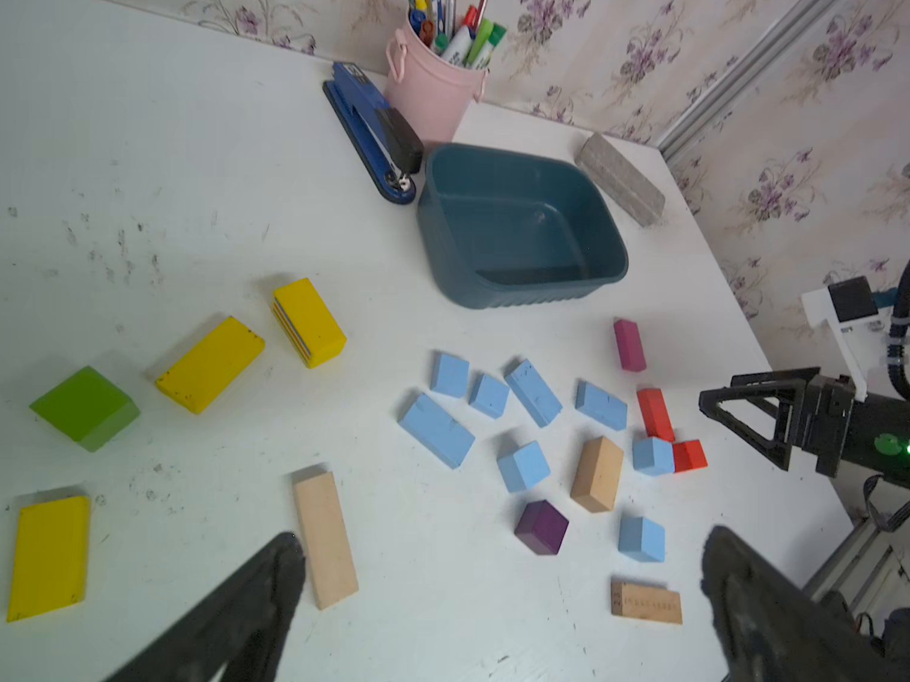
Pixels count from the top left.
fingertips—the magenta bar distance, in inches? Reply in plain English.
Distance from the fingertips to the magenta bar: 17in.
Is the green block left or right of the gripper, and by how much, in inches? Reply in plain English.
The left/right displacement of the green block relative to the tool tip is 9in left.
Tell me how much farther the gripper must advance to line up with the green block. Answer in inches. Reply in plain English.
Counting only the direction the gripper points, the green block is ahead of the jaw tips by 5in.
